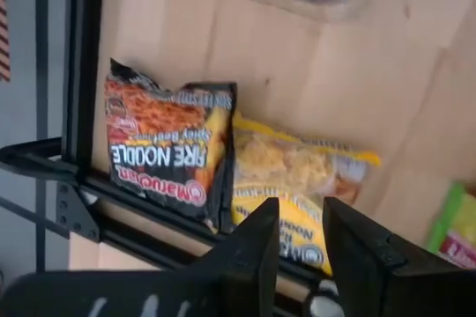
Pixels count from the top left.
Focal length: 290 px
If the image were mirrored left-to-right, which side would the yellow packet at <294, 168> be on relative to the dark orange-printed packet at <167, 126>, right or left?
left
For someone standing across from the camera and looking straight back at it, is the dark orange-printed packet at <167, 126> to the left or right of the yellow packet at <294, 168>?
right
